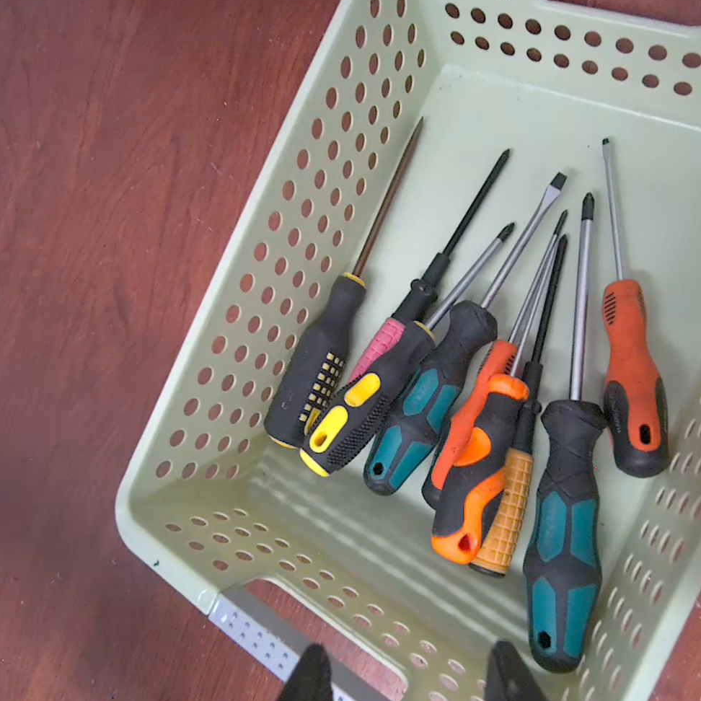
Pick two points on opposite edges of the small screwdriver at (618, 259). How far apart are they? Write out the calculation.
Physical size ≈ 15.9 cm
Edge pixels: (605, 138), (643, 477)
Apparent size = sqrt((643 - 605)^2 + (477 - 138)^2) = 341 px
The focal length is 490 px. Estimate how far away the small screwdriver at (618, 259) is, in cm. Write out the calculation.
Distance = focal length * physical size / apparent size = 490 * 15.9 / 341 = 22.8 cm
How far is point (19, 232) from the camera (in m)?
0.378
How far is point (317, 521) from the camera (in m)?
0.271
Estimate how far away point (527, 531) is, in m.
0.240
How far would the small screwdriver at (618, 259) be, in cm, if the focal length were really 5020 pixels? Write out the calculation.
Distance = focal length * physical size / apparent size = 5020 * 15.9 / 341 = 234.1 cm
